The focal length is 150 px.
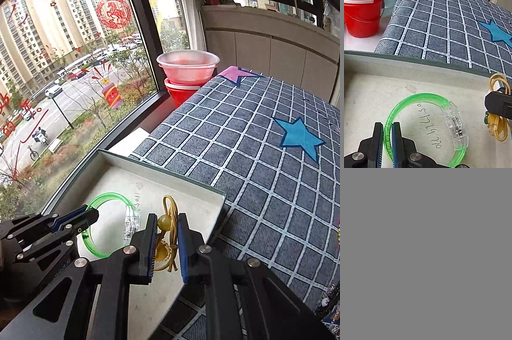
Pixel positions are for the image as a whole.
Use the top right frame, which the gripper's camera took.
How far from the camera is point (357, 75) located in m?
0.170

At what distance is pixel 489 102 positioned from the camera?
0.126m

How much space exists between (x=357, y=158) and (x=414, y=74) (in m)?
0.125

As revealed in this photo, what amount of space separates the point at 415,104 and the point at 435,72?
0.044 meters

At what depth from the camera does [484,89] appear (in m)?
0.204

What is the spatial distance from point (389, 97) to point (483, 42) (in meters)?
0.235

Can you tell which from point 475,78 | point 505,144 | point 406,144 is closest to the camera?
point 406,144

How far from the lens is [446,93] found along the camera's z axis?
187mm

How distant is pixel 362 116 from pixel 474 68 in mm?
181

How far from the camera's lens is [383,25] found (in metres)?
1.089

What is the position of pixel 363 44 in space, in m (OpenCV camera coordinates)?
(-0.449, -0.291, 0.986)

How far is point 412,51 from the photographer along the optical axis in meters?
0.222

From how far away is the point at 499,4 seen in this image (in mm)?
1153

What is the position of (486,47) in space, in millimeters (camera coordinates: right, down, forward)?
(124, -74, 290)

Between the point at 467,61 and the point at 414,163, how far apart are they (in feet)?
0.662

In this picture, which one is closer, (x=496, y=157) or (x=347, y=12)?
(x=496, y=157)

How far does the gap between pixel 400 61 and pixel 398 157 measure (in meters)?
0.113

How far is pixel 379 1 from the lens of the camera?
0.849 metres

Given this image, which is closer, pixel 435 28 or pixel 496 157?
pixel 496 157

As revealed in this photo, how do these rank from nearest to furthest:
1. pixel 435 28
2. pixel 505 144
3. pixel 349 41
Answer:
pixel 505 144, pixel 435 28, pixel 349 41

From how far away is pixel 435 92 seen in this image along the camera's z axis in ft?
0.603

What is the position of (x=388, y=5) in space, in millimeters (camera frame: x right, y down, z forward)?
(-324, -729, 1221)

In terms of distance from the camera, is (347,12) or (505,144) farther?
(347,12)
